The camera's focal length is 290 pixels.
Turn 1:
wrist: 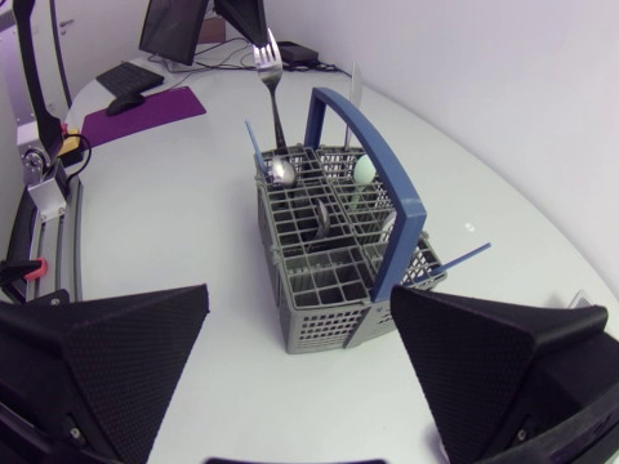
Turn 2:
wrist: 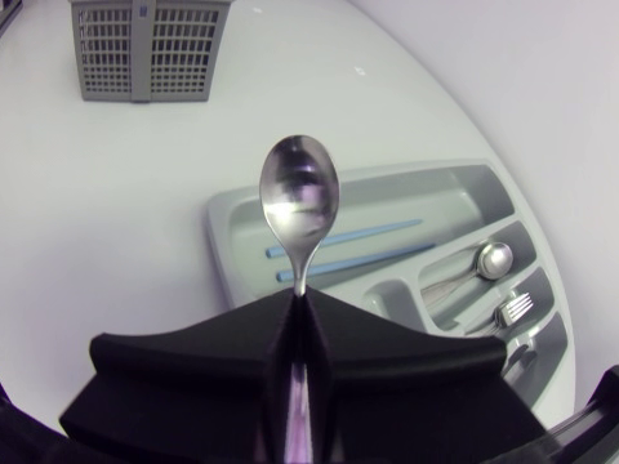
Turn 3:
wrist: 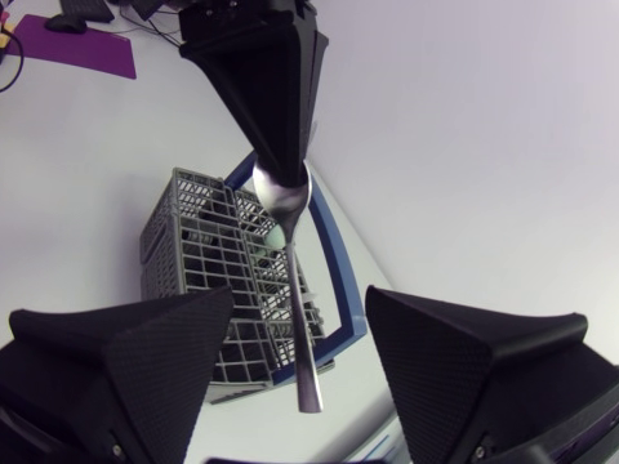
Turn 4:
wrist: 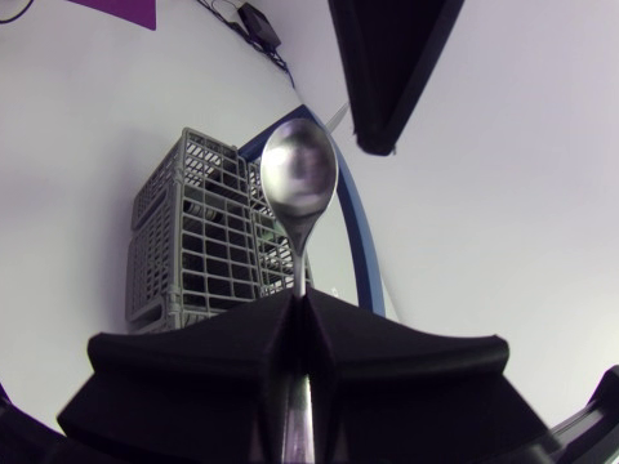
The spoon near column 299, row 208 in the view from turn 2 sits 10.3 cm from the camera.
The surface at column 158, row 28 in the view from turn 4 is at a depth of 45.5 cm.
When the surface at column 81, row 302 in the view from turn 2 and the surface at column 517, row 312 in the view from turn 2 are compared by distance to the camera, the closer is the surface at column 81, row 302 in the view from turn 2.
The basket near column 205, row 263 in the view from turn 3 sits 24.1 cm from the camera.
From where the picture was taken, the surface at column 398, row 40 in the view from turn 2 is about 62.1 cm away.
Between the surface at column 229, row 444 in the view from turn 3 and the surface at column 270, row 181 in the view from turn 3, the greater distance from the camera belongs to the surface at column 229, row 444 in the view from turn 3.
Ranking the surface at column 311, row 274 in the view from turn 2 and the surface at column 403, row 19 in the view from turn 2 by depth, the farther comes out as the surface at column 403, row 19 in the view from turn 2.
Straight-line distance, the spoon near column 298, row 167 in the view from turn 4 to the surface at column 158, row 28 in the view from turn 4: 62.7 cm.
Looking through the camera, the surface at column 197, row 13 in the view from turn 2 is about 17.7 cm away.
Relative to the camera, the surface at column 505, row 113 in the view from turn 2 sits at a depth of 47.9 cm.
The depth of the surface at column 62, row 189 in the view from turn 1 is 35.1 cm.
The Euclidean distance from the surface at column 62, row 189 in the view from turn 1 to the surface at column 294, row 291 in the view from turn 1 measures 42.5 cm.
